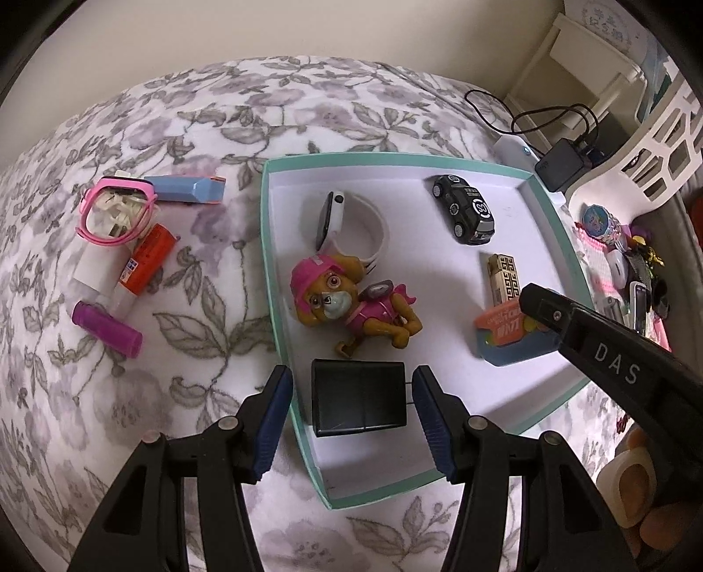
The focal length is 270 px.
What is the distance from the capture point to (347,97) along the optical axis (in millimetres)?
259

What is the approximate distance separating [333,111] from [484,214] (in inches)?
7.68

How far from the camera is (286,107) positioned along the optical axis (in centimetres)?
23.5

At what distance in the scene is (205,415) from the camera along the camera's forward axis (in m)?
0.143

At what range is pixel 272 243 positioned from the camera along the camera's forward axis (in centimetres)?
17.7

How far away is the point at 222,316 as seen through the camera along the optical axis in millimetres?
165

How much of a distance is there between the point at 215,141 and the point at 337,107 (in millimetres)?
140

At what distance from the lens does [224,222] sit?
7.27 inches

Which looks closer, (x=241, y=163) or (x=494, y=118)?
(x=241, y=163)

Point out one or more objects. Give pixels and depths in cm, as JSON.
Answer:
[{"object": "teal-rimmed white tray", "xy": [268, 246], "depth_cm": 15.9}, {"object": "black toy car", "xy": [465, 214], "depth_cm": 19.8}, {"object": "toy dog", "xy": [346, 303], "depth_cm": 14.7}, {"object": "black box", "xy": [358, 403], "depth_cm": 13.2}, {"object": "orange glue tube", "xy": [143, 263], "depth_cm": 14.6}, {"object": "blue case", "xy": [184, 188], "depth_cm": 15.2}]

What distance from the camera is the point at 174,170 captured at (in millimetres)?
192

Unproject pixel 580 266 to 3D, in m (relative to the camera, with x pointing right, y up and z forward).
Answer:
(0.243, 0.038, 0.207)

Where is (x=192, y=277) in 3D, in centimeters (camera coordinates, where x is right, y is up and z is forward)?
(-11.2, 1.8, 16.8)

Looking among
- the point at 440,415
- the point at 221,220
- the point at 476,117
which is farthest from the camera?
the point at 476,117

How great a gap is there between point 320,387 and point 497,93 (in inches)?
25.96

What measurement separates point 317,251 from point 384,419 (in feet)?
0.378

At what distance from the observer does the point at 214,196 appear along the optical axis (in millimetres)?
171

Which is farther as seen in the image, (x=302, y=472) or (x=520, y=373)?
(x=520, y=373)
